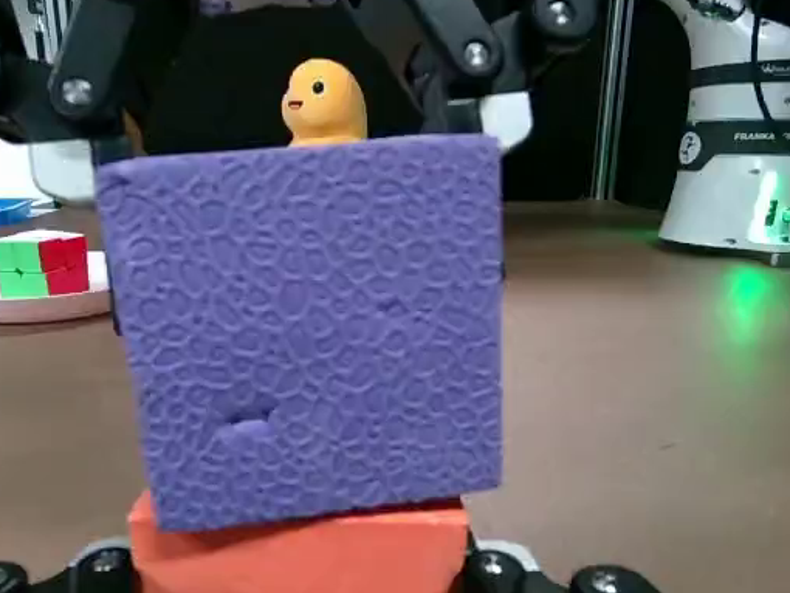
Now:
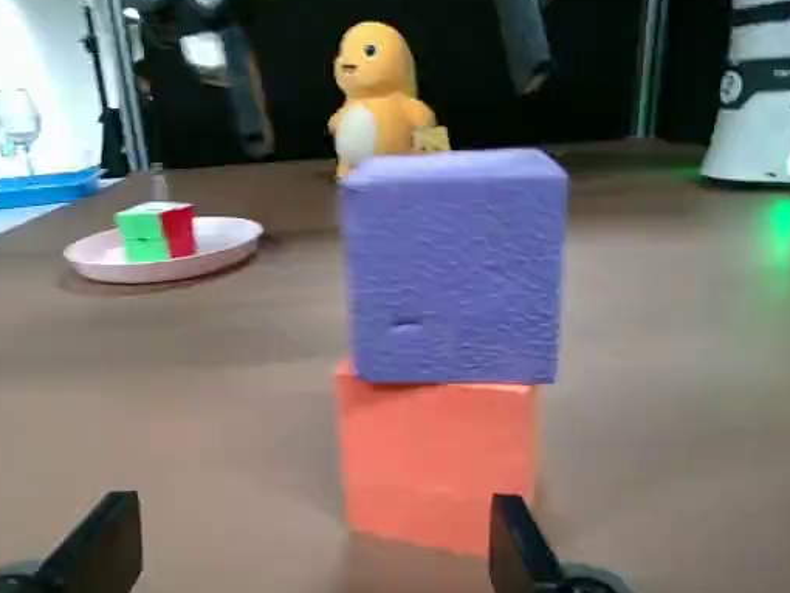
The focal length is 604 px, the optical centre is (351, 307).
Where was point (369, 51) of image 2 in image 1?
[317, 88]
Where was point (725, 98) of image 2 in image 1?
[684, 159]
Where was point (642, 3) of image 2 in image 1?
[602, 68]
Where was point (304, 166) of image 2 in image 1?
hidden
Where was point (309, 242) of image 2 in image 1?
hidden
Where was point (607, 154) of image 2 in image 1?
[566, 213]
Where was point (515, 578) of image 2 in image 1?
on the gripper
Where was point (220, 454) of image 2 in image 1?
out of view
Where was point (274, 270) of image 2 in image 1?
hidden
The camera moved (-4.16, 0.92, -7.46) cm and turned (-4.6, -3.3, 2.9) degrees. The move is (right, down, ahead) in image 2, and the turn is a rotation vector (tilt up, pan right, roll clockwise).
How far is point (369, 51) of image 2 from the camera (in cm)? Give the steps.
Same point in image 1: (317, 88)
Lens distortion: small
Without the rotation = (317, 88) rotated by (4.6, 3.3, -2.9) degrees = (339, 33)
Parallax in x = 339 - 369 = -30 px
Pixels from centre = 339 - 351 = -12 px
Depth = (focal length × move right - pixels from centre × move ahead) / parallax = (604 × (-4.16) - (-12) × (-7.46)) / (-30) = (-2512.64 - 89.52) / (-30) = -2602.16 / (-30) = 86.7 cm
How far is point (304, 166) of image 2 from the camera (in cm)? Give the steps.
Same point in image 1: hidden, so can't triangulate
Depth ≈ 126.4 cm
